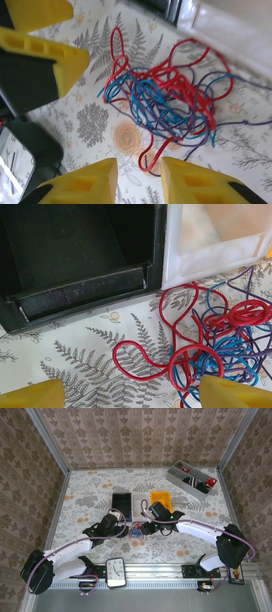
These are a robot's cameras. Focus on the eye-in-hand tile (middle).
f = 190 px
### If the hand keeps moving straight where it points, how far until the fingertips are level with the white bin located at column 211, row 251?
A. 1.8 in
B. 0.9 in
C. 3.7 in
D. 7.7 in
C

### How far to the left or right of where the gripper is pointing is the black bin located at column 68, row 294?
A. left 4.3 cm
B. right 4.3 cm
A

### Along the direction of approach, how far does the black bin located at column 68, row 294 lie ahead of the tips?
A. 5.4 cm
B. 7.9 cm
A

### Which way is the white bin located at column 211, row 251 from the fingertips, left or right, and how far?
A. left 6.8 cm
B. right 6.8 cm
B

